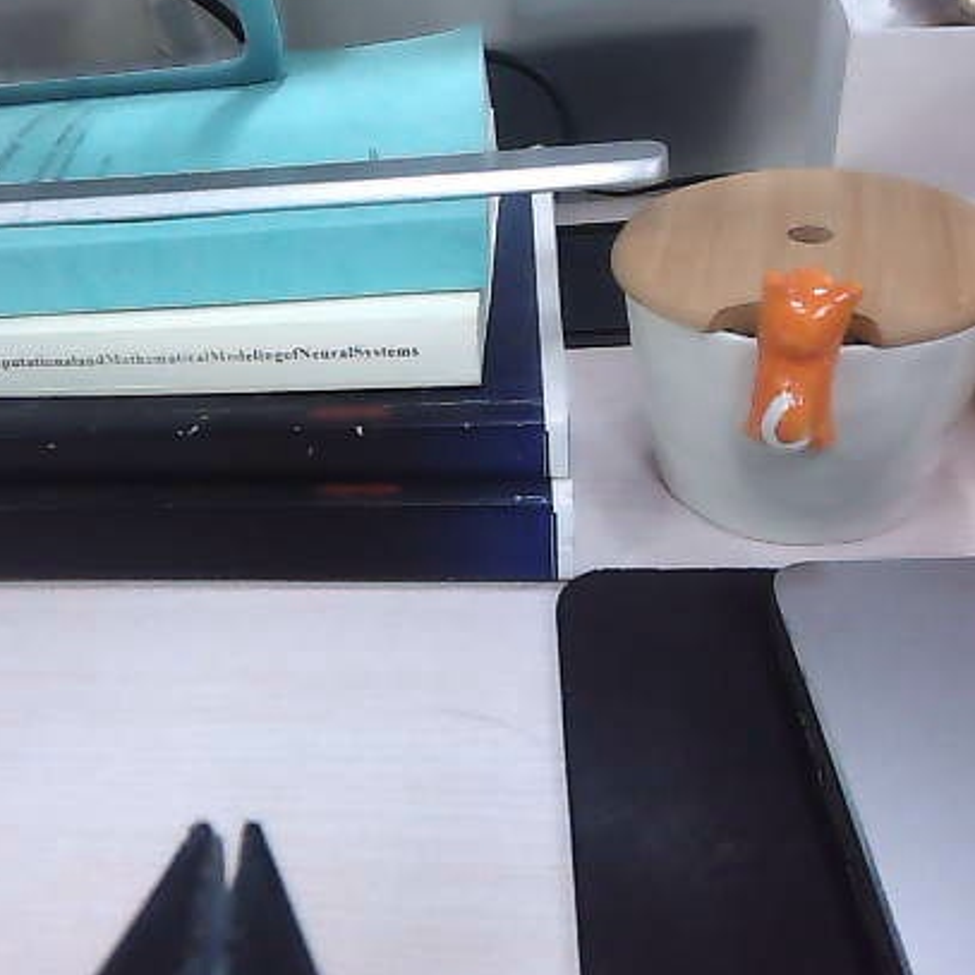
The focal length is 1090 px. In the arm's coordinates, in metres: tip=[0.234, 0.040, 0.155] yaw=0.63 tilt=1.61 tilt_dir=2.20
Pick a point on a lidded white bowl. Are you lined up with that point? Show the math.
Lidded white bowl: pixel (810, 360)
Going straight down, the gripper lands: below the image
Error right in the image ≈ 0.112 m
Error up in the image ≈ 0.170 m
Image right, in the arm's axes = (cos(yaw), sin(yaw)) = (cos(0.63), sin(0.63)) = (0.808, 0.589)
Image up, in the arm's axes = (-sin(yaw), cos(yaw)) = (-0.589, 0.808)
Move = error right × image right + error up × image up = 0.112 × (0.808, 0.589) + 0.170 × (-0.589, 0.808) = (-0.010, 0.203) m
New position = tip + move = (0.234, 0.040) + (-0.010, 0.203) = (0.224, 0.243) m
Length of the move = √((-0.010)² + 0.203²) = 0.203 m
Lined up (within 0.02 m)? 0.203 ≥ 0.02, so no
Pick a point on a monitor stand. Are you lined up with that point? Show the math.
Monitor stand: pixel (161, 183)
Going straight down, the gripper lands: below the image
Error right in the image ≈ -0.055 m
Error up in the image ≈ 0.266 m
Image right, in the arm's axes = (cos(yaw), sin(yaw)) = (cos(0.63), sin(0.63)) = (0.808, 0.589)
Image up, in the arm's axes = (-sin(yaw), cos(yaw)) = (-0.589, 0.808)
Move = error right × image right + error up × image up = -0.055 × (0.808, 0.589) + 0.266 × (-0.589, 0.808) = (-0.201, 0.183) m
New position = tip + move = (0.234, 0.040) + (-0.201, 0.183) = (0.033, 0.223) m
Length of the move = √((-0.201)² + 0.183²) = 0.272 m
Lined up (within 0.02 m)? 0.272 ≥ 0.02, so no
